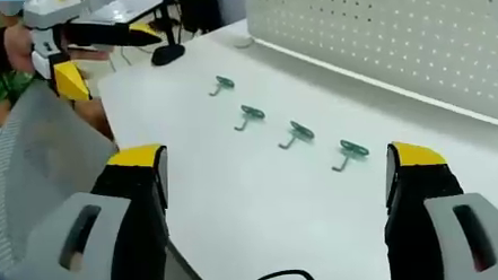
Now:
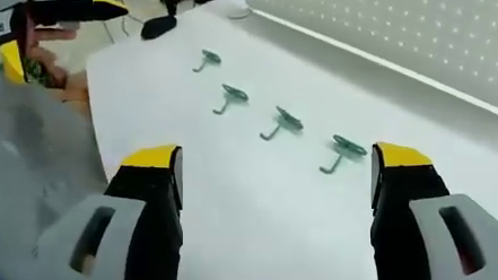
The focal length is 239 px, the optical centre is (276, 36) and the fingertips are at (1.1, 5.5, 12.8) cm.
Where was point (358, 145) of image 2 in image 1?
[361, 147]
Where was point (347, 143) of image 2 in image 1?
[352, 146]
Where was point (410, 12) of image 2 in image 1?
[396, 39]
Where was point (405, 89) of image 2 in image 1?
[394, 103]
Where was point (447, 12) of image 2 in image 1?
[427, 38]
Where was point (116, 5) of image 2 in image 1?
[151, 34]
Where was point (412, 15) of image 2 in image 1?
[398, 41]
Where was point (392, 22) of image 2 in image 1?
[381, 48]
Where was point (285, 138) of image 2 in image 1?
[299, 146]
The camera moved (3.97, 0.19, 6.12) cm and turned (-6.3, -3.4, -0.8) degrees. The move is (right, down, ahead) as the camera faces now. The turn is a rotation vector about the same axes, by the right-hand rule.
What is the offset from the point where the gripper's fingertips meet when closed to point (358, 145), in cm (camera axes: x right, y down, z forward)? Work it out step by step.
Match in image 1: (361, 147)
Lens distortion: too large to triangulate
Depth by eye ≈ 22.6 cm
Right of the camera ≈ 8.7 cm
Down from the camera ≈ 11.7 cm
Offset = (right, down, depth) - fingertips = (8.7, 11.7, 22.6) - (1.1, 5.5, 12.8) = (7.6, 6.2, 9.8) cm
Between the fingers? no
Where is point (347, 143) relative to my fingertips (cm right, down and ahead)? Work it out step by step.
Match in image 1: (352, 146)
Lens distortion: too large to triangulate
Depth by eye ≈ 23.5 cm
Right of the camera ≈ 7.7 cm
Down from the camera ≈ 11.7 cm
Offset = (right, down, depth) - fingertips = (7.7, 11.7, 23.5) - (1.1, 5.5, 12.8) = (6.6, 6.2, 10.7) cm
Between the fingers? no
